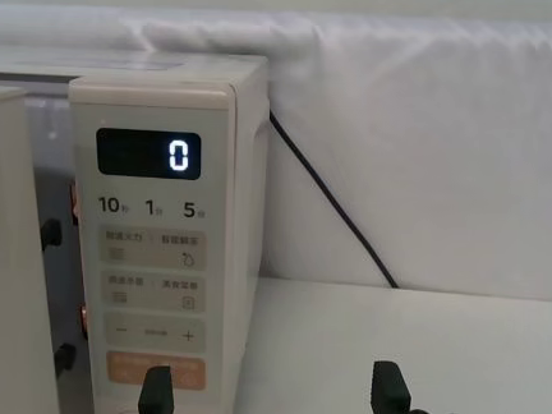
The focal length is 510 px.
I need to know if the point at column 281, row 306 is closer than 20 cm to the camera. Return a boolean. false
Am I right that the point at column 429, row 408 is closer to the camera than the point at column 536, row 260, or not? Return a boolean. true
distance from camera to the point at column 482, row 332? Tell me briefly. 53.4 cm.
How far from the camera would you say the point at column 533, row 260 is? Answer in a sentence. I'd estimate 58.9 cm.
How far from the camera would you say the point at column 353, row 17 is? Tell me briefly. Maybe 51.8 cm.
